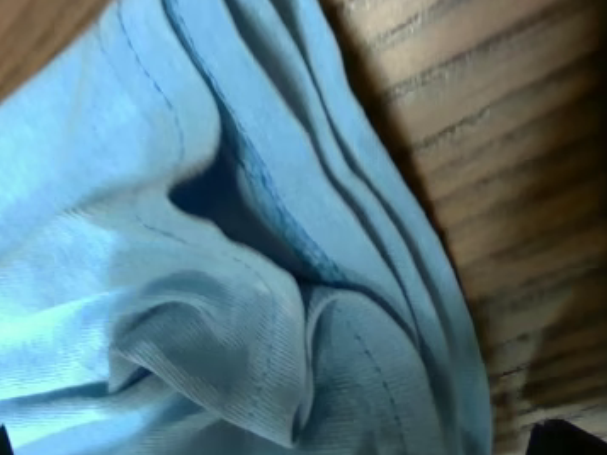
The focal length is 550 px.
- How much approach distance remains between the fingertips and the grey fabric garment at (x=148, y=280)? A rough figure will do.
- Around 32 millimeters forward.
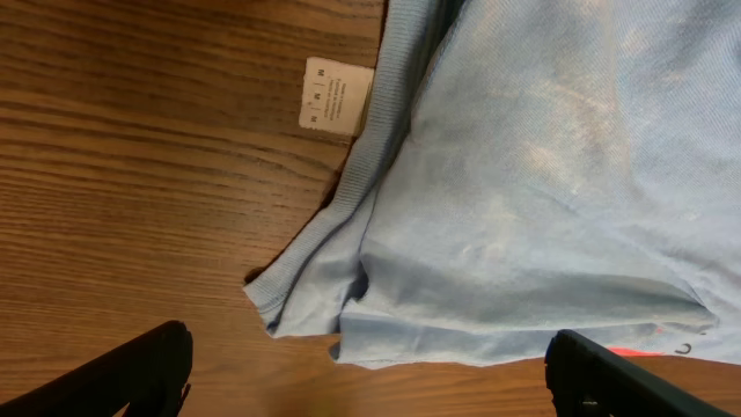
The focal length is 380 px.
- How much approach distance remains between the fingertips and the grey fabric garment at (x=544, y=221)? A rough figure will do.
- Around 93 millimeters forward.
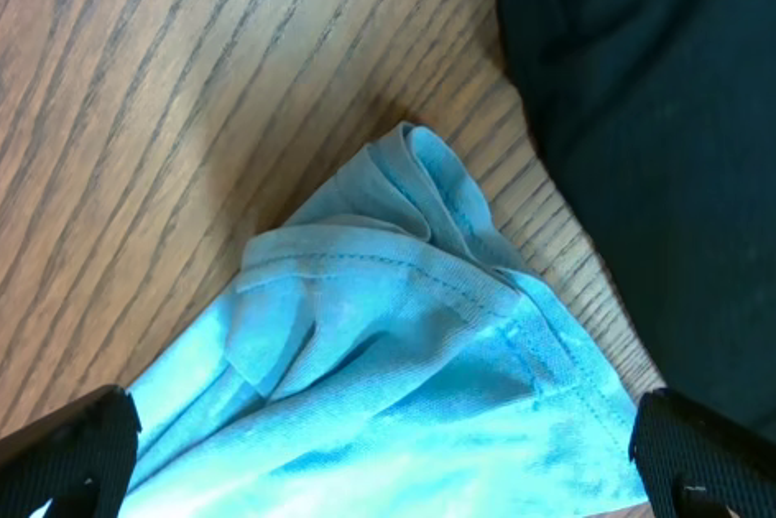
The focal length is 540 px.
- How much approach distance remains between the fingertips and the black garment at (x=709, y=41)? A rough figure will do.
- Around 101 millimeters forward.
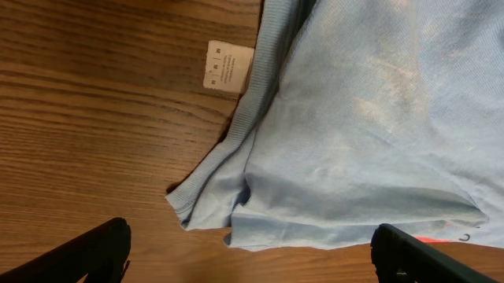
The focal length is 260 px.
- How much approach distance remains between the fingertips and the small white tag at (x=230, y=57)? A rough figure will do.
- Around 73 millimeters forward.
